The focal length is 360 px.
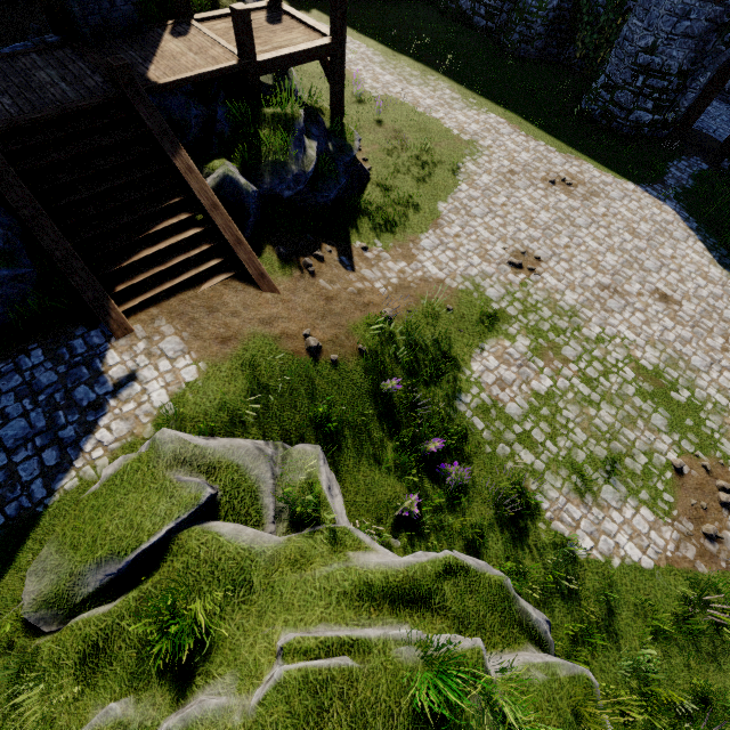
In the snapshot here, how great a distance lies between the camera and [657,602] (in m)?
7.41

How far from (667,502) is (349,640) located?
8.22 m

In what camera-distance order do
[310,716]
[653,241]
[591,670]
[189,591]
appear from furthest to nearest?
[653,241] > [591,670] > [189,591] > [310,716]

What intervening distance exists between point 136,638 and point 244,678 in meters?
1.54

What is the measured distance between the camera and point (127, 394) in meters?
6.64

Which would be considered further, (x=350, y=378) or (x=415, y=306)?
(x=415, y=306)

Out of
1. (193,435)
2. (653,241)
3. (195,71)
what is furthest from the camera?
(653,241)

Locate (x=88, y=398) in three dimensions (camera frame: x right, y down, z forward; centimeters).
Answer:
(-494, 60, 652)

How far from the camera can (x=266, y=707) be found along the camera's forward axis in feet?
13.4

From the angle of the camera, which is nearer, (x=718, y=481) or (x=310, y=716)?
(x=310, y=716)

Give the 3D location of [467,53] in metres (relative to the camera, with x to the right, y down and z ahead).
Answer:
(5.77, -17.63, 20.62)

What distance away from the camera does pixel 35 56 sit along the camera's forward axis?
27.4ft

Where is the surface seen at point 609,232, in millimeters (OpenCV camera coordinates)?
(8976, -4875, 13391)

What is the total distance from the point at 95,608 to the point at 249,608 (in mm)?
2030

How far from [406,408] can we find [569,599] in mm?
5042

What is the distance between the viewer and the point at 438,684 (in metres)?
4.51

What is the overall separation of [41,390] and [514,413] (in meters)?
10.0

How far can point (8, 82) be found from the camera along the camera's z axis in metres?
7.72

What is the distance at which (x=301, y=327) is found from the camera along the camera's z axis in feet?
27.5

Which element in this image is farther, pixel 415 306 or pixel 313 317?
pixel 415 306

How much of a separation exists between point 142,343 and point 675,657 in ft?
39.1

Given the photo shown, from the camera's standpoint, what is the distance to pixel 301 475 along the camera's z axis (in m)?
6.39

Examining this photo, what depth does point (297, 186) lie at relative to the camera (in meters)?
9.41
